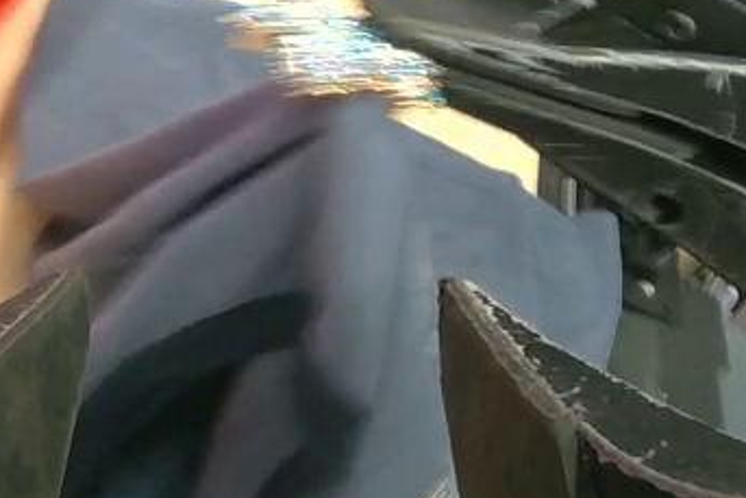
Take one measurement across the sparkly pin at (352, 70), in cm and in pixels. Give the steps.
Physical size ≈ 3.8 cm
Endpoints: (246, 7), (413, 106)
Size in pixels = √((413 - 246)² + (106 - 7)²) = 194 px
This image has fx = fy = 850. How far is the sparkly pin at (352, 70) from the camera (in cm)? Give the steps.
Distance from the camera = focal length × physical size / size in pixels = 850 × 3.8 / 194 = 16.6 cm
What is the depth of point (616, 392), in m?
0.094
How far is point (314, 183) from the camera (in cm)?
15.9
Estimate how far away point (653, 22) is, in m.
0.204
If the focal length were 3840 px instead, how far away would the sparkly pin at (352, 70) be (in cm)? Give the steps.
Distance from the camera = focal length × physical size / size in pixels = 3840 × 3.8 / 194 = 75.2 cm
